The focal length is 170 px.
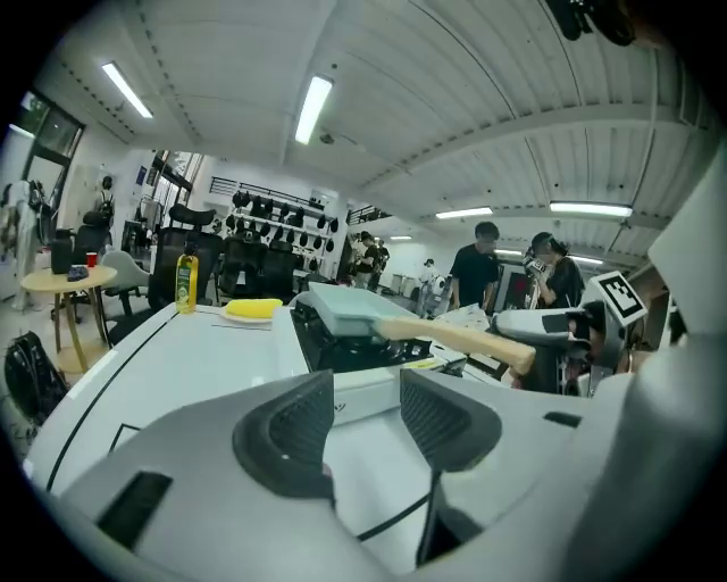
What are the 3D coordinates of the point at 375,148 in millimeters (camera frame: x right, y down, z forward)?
(141, -2187, 2269)

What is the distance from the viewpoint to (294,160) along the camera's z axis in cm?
292.0

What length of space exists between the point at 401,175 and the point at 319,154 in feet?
5.063

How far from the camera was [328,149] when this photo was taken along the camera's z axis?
245.3 centimetres

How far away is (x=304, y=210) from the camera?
9.385 ft

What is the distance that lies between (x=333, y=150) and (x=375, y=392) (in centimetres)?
343.5

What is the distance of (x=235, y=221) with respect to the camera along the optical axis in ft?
7.393

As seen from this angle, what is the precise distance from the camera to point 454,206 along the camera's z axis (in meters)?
3.382

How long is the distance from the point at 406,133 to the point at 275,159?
8.358ft

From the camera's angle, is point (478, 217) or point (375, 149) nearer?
point (375, 149)

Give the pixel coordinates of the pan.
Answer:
[348,304]

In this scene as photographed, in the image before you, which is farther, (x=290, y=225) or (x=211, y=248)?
(x=290, y=225)

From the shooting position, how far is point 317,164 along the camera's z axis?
2998mm

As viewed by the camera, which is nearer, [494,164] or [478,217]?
[494,164]

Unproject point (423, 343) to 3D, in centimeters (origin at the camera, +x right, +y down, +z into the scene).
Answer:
(9.6, 9.6, 27.5)

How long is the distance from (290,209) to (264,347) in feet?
9.817

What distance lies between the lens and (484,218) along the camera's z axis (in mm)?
3191

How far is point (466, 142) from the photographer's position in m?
1.504
